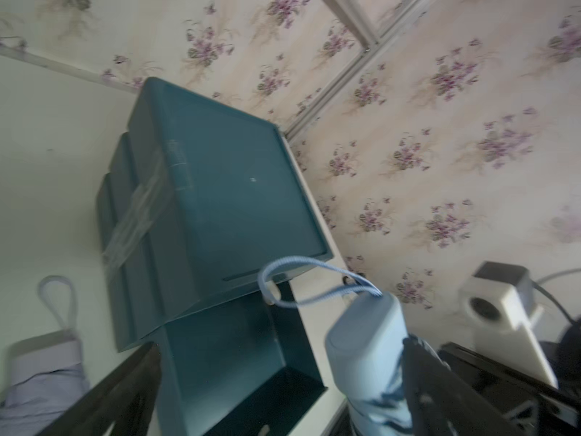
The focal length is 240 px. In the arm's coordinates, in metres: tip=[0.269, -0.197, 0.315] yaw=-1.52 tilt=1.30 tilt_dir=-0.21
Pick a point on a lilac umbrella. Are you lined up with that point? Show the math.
Lilac umbrella: pixel (43, 380)
Where the gripper would land if lowered vertically: (92, 415)
Error right in the image ≈ -0.056 m
Error up in the image ≈ 0.020 m
Image right, in the arm's axes = (cos(yaw), sin(yaw)) = (cos(-1.52), sin(-1.52)) = (0.051, -0.999)
Image up, in the arm's axes = (-sin(yaw), cos(yaw)) = (0.999, 0.051)
Move = error right × image right + error up × image up = -0.056 × (0.051, -0.999) + 0.020 × (0.999, 0.051) = (0.017, 0.057) m
New position = tip + move = (0.269, -0.197) + (0.017, 0.057) = (0.286, -0.140) m
Length of the move = √(0.017² + 0.057²) = 0.059 m
Lined up (within 0.02 m)? 0.059 ≥ 0.02, so no
